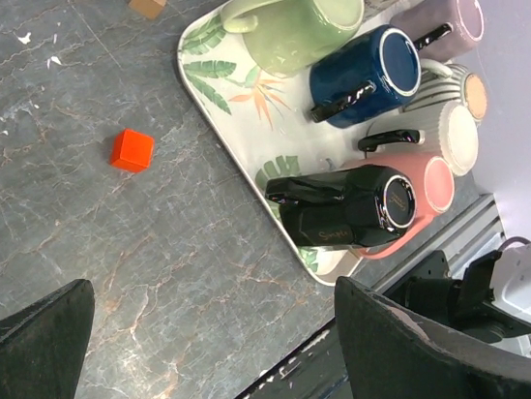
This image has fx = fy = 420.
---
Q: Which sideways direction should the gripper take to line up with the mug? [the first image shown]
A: right
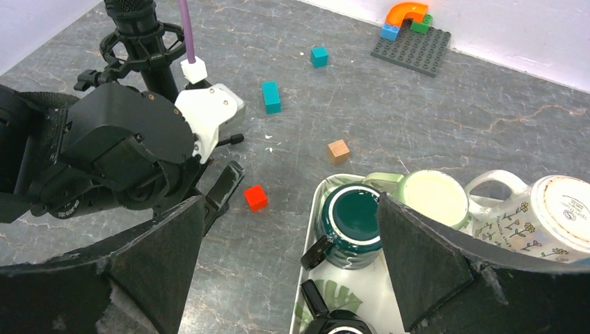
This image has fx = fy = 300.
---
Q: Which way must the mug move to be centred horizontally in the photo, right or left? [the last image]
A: left
